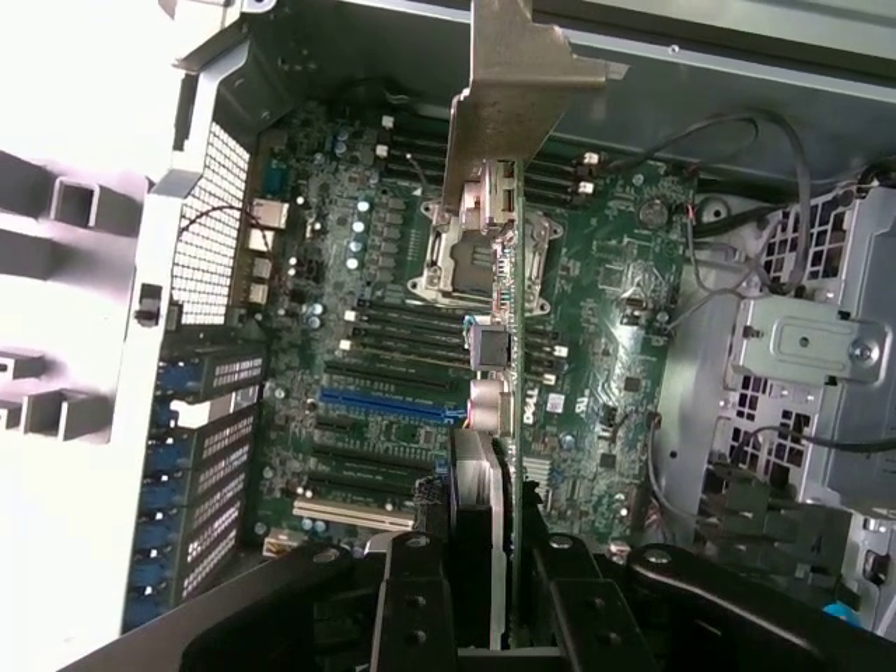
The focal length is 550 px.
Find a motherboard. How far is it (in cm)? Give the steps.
Position in the image: (371, 294)
Endpoints: (252, 322), (662, 373)
Apparent span = sqrt((662 - 252)**2 + (373 - 322)**2) = 413 px
Real span ~ 29.5 cm
Distance from the camera = focal length * real span / apparent span = 550 * 29.5 / 413 = 39.3 cm
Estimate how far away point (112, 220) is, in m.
0.384
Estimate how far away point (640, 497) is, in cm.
40.0
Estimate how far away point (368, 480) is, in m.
0.397
